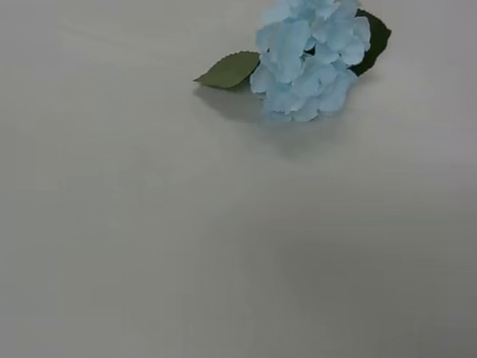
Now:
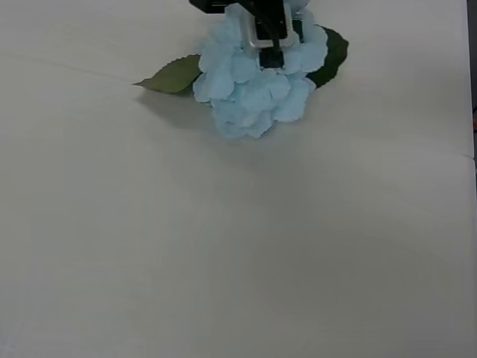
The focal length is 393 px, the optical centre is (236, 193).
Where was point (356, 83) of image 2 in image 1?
[394, 80]
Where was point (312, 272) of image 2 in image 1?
[340, 248]
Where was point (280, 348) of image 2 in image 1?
[306, 312]
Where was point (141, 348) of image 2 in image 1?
[180, 298]
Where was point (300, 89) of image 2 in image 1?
[343, 80]
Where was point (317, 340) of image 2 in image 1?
[340, 309]
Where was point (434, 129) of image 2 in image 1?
[465, 128]
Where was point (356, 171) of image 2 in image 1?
[388, 160]
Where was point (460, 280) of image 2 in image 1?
out of view
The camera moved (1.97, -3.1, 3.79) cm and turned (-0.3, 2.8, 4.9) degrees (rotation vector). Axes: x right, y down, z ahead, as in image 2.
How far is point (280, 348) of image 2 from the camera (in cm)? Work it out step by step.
In image 1: (306, 312)
Lens distortion: small
Without the rotation = (306, 312) rotated by (0.3, -2.8, -4.9) degrees = (296, 303)
Disparity in y = 303 - 348 = -45 px
Pixels from centre = 303 - 193 = 110 px
Depth = (focal length * move down - pixels from centre * move ahead) / disparity = (393 * (-3.1) - 110 * 3.79) / (-45) = (-1218.3 - 416.9) / (-45) = -1635.2 / (-45) = 36.3 cm
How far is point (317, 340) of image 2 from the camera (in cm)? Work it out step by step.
In image 1: (340, 309)
Lens distortion: small
Without the rotation = (340, 309) rotated by (0.3, -2.8, -4.9) degrees = (329, 297)
Disparity in y = 297 - 340 = -43 px
Pixels from centre = 297 - 193 = 104 px
Depth = (focal length * move down - pixels from centre * move ahead) / disparity = (393 * (-3.1) - 104 * 3.79) / (-43) = (-1218.3 - 394.16) / (-43) = -1612.46 / (-43) = 37.5 cm
